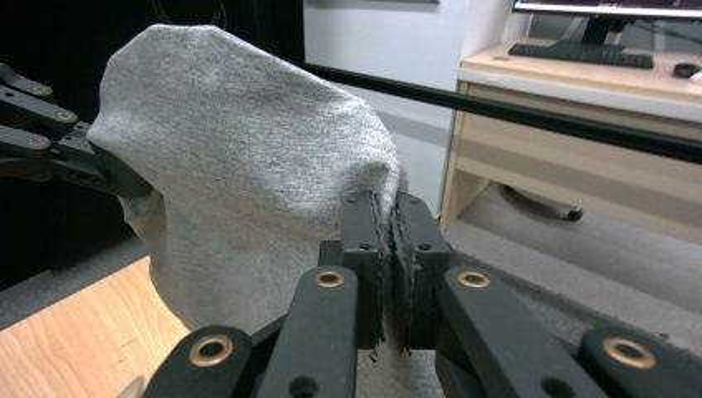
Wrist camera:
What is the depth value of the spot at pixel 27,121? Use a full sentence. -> The camera is separated from the spot at pixel 27,121 by 17.8 centimetres.
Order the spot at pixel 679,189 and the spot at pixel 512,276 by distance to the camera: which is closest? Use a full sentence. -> Looking at the spot at pixel 679,189 and the spot at pixel 512,276, what sits nearer the lens is the spot at pixel 679,189.
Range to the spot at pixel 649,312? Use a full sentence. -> Measured from the camera, the spot at pixel 649,312 is 120.4 centimetres away.
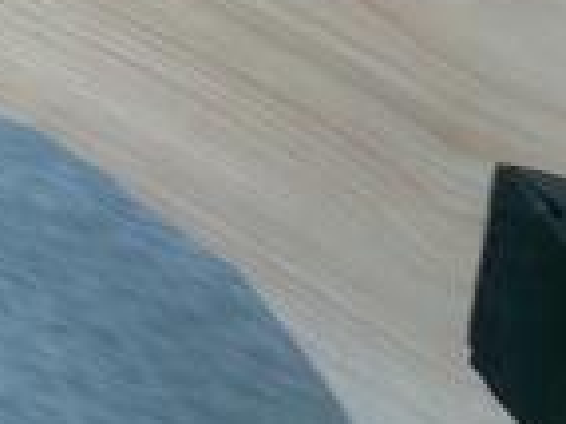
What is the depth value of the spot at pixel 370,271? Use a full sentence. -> The camera is separated from the spot at pixel 370,271 by 17.7 centimetres.
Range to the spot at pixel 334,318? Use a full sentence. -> Measured from the camera, the spot at pixel 334,318 is 17.1 centimetres away.
